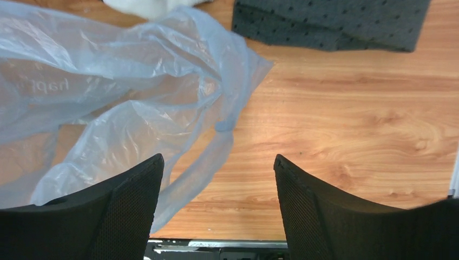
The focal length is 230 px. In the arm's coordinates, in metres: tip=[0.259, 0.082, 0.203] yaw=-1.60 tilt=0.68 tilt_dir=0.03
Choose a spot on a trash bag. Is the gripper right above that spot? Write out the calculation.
Trash bag: pixel (155, 81)
Going straight down, the gripper lands at: (229, 118)
Gap right in the image ~ -0.098 m
Gap up in the image ~ 0.050 m
Image right, in the arm's axes = (cos(yaw), sin(yaw)) = (cos(-1.60), sin(-1.60)) = (-0.029, -1.000)
Image up, in the arm's axes = (-sin(yaw), cos(yaw)) = (1.000, -0.029)
Move = gap right * image right + gap up * image up = -0.098 * (-0.029, -1.000) + 0.050 * (1.000, -0.029) = (0.053, 0.097) m
Goal = tip + move = (0.259, 0.082) + (0.053, 0.097) = (0.312, 0.179) m
Length of the move = sqrt(0.053**2 + 0.097**2) = 0.111 m
Lined up (within 0.02 m)? 0.111 >= 0.02, so no
